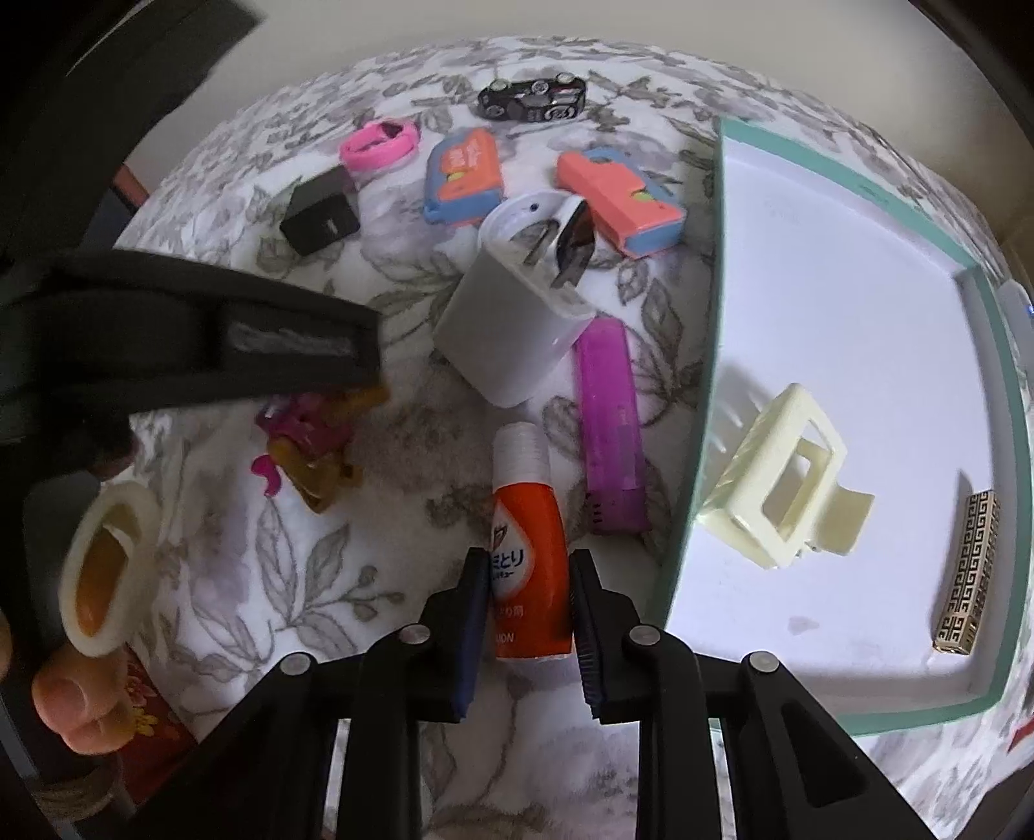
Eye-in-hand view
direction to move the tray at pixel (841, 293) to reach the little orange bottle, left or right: left
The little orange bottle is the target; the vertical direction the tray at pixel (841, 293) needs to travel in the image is down.
